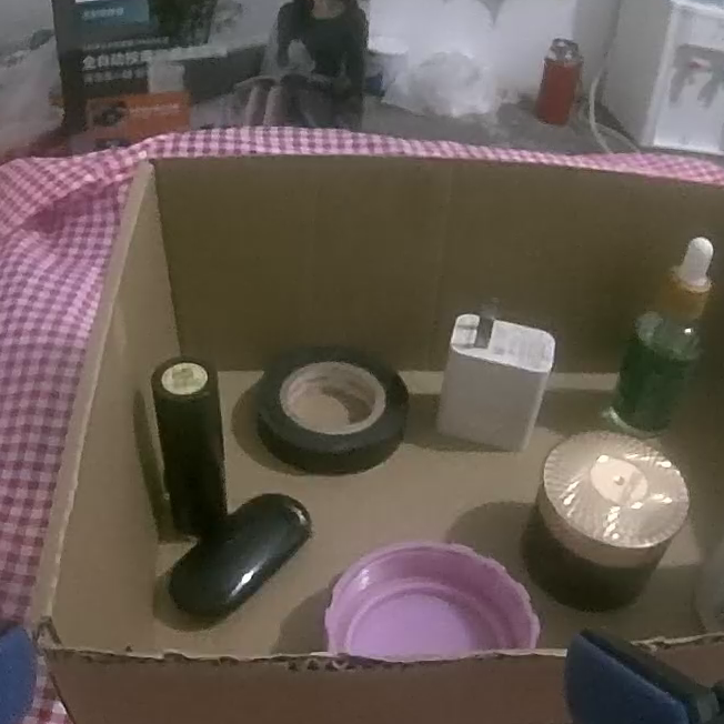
Question: How far apart, point to point, are the white charger near [495, 379] and the black oval case near [238, 556]?
Answer: 12.7 centimetres.

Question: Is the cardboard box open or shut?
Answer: The cardboard box is open at the top.

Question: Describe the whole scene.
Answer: An open cardboard box sits on a pink and white checked cloth, holding a black tape roll, a white charger, a green dropper bottle, a jar with a shiny gold lid, a round pink-purple plastic item and two dark objects, one a cylinder and one rounded. Behind it are a printed box or poster showing a seated person, a crumpled pale plastic bag, a red lighter-like object and a white appliance. Blue gripper tips show at the lower edges.

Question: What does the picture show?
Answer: It shows an open cardboard box with assorted small household items inside, seen from a gripper's camera.

